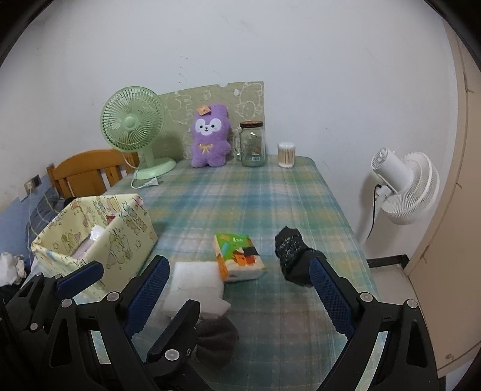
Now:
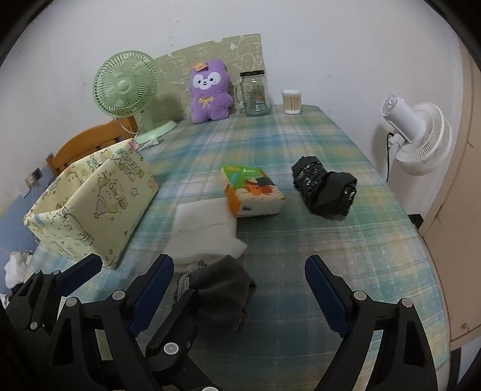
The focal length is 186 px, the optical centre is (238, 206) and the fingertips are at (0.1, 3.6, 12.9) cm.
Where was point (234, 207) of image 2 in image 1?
[223, 274]
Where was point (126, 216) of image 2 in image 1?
[131, 265]
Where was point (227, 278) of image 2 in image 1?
[224, 331]
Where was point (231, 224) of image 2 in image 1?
[219, 287]
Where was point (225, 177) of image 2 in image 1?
[217, 246]
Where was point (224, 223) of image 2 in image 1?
[214, 286]
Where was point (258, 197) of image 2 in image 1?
[243, 268]
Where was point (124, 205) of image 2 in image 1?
[129, 256]
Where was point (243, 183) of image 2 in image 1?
[232, 253]
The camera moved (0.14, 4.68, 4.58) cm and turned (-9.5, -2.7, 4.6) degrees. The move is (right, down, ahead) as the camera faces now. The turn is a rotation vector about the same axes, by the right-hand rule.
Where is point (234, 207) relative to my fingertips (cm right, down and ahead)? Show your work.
In image 1: (223, 274)
Lens distortion: too large to triangulate
Estimated depth: about 18.6 cm
Right of the camera = (x - centre x) * depth / focal length = (234 - 238) * 18.6 / 186 = -0.4 cm
Down from the camera = (y - centre y) * depth / focal length = (207 - 206) * 18.6 / 186 = 0.1 cm
Offset = (right, down, depth) - fingertips = (-0.4, 0.1, 18.6) - (0.1, 3.6, 12.9) = (-0.5, -3.5, 5.7) cm
Between the fingers? no
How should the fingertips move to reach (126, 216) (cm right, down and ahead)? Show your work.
In image 1: (131, 265)
Lens distortion: too large to triangulate
Estimated depth: about 20.6 cm
Right of the camera: about -14.4 cm
Down from the camera: about 1.2 cm
Offset = (right, down, depth) - fingertips = (-14.4, 1.2, 20.6) - (0.1, 3.6, 12.9) = (-14.5, -2.4, 7.7) cm
Between the fingers? no
